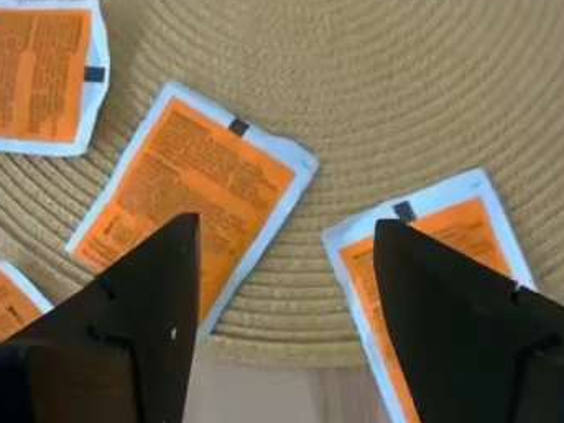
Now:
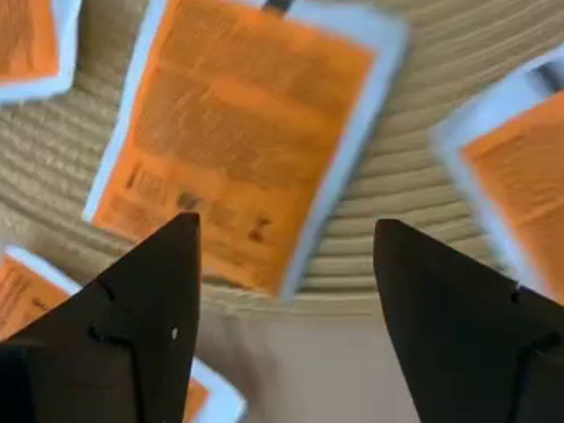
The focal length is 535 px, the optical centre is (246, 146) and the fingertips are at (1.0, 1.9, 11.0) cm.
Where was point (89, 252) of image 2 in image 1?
[61, 278]
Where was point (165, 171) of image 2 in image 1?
[135, 226]
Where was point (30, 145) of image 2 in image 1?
[36, 189]
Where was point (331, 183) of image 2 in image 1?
[249, 257]
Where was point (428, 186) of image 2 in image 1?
[313, 272]
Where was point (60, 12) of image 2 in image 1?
[86, 100]
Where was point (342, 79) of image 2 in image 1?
[270, 187]
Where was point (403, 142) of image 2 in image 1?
[302, 238]
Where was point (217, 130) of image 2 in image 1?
[179, 204]
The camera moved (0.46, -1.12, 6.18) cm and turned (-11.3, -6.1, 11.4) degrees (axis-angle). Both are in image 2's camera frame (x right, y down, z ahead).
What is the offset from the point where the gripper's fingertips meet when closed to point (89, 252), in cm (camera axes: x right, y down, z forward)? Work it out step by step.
In image 1: (61, 278)
Lens distortion: small
Corrected for the turn = (61, 278) rotated by (11.3, 6.1, -11.4) degrees = (145, 195)
Shift in y = 195 - 252 = -57 px
Pixels from centre = 195 - 146 = 49 px
Depth = (focal length × move down - pixels from centre × move ahead) / shift = (535 × (-1.12) - 49 × 6.18) / (-57) = (-599.2 - 302.82) / (-57) = -902.02 / (-57) = 15.8 cm
Right of the camera = (x - centre x) × depth / focal length = (89 - 246) × 15.8 / 535 = -4.6 cm
Down from the camera = (y - centre y) × depth / focal length = (252 - 146) × 15.8 / 535 = 3.1 cm
Offset = (right, down, depth) - fingertips = (-4.6, 3.1, 15.8) - (1.0, 1.9, 11.0) = (-5.6, 1.2, 4.8) cm
Would closing now pinch that exact spot? no
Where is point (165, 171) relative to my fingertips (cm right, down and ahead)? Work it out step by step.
In image 1: (135, 226)
Lens distortion: small
Corrected for the turn = (135, 226) rotated by (11.3, 6.1, -11.4) degrees = (201, 134)
Shift in y = 134 - 171 = -37 px
Pixels from centre = 134 - 146 = -12 px
Depth = (focal length × move down - pixels from centre × move ahead) / shift = (535 × (-1.12) - (-12) × 6.18) / (-37) = (-599.2 - (-74.16)) / (-37) = -525.04 / (-37) = 14.2 cm
Right of the camera = (x - centre x) × depth / focal length = (165 - 246) × 14.2 / 535 = -2.1 cm
Down from the camera = (y - centre y) × depth / focal length = (171 - 146) × 14.2 / 535 = 0.7 cm
Offset = (right, down, depth) - fingertips = (-2.1, 0.7, 14.2) - (1.0, 1.9, 11.0) = (-3.1, -1.2, 3.2) cm
Would closing now pinch that exact spot? no
